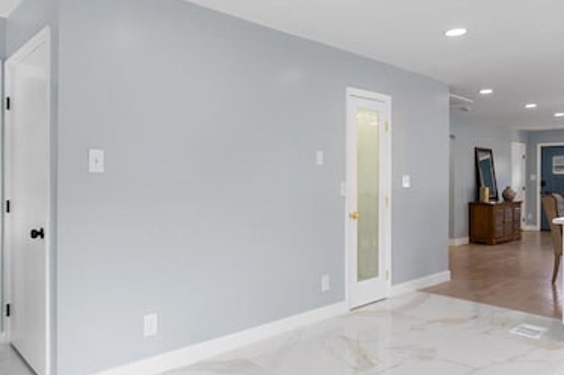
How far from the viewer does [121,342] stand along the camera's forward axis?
2597 mm

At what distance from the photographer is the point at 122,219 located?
2.60 m

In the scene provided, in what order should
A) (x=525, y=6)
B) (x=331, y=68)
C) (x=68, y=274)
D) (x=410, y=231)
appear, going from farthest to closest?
(x=410, y=231)
(x=331, y=68)
(x=525, y=6)
(x=68, y=274)

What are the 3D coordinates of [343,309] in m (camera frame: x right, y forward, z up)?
(0.54, 4.11, -1.10)

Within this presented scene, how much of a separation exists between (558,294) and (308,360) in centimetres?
330

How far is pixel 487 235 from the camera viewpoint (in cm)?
849

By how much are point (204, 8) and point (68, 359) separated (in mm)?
2349

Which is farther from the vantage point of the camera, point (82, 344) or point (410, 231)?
point (410, 231)

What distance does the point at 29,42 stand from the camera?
269 centimetres

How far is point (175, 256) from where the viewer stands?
285 centimetres

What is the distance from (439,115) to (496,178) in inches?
198

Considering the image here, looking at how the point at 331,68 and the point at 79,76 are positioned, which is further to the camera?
the point at 331,68

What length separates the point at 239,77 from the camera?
323 centimetres

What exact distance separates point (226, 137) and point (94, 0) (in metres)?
1.20

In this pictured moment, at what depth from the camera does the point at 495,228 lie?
8448mm

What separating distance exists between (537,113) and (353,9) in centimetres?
655

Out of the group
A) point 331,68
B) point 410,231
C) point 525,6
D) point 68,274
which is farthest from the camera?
point 410,231

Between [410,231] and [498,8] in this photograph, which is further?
[410,231]

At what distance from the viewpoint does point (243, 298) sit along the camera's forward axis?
3285mm

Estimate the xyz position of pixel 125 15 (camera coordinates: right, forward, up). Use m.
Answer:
(-0.94, 2.60, 1.03)

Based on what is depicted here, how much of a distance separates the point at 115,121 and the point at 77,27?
0.55 m

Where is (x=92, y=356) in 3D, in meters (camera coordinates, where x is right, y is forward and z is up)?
(-1.08, 2.48, -0.96)

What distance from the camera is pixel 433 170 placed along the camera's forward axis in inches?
211
